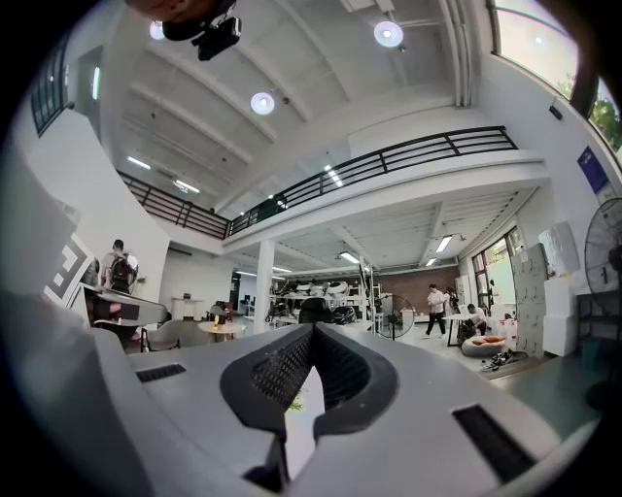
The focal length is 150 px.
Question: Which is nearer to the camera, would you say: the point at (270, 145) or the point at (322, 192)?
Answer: Closer: the point at (322, 192)

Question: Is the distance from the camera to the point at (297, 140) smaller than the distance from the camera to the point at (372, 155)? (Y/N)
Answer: N

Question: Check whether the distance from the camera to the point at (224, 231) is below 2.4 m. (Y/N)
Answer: N

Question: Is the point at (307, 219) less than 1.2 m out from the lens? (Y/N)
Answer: N

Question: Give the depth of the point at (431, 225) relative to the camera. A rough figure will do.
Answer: That's 3.1 m.

